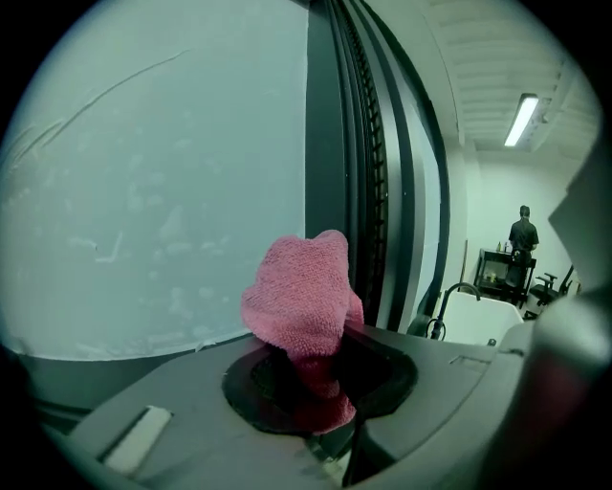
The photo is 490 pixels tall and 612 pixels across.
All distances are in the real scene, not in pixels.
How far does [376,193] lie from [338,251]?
6.3 centimetres

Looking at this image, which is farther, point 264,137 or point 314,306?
point 264,137

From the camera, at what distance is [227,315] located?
116mm

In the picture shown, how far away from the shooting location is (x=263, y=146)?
0.116 meters

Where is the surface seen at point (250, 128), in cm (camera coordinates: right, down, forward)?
(-5.2, -10.7, 10.5)

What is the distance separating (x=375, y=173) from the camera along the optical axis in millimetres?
103

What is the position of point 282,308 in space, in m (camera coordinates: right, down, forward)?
(-0.012, 0.029, 0.064)

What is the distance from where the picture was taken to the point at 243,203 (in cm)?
11.6

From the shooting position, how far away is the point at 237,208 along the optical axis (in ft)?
0.371

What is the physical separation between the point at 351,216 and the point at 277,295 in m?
0.086

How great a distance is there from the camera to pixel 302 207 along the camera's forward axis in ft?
0.503

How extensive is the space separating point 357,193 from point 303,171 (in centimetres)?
7.0

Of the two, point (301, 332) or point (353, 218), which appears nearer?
point (301, 332)

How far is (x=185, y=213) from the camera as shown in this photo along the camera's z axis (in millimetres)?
88

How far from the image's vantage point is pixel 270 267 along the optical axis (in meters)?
0.077

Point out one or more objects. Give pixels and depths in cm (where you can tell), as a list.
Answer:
- mullion (348,163): 11.2 cm
- cloth (301,298): 6.6 cm
- person (522,234)

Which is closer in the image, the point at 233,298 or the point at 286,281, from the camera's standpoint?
the point at 286,281

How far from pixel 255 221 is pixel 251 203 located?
1.7 centimetres
